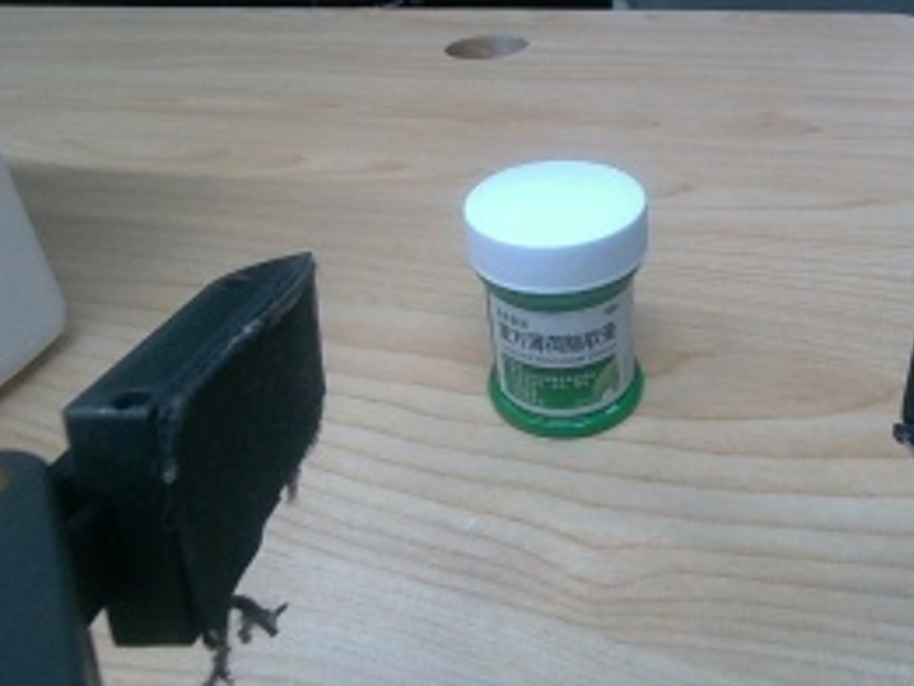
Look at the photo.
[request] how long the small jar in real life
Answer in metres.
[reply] 0.065m
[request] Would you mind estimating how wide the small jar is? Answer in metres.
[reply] 0.032m
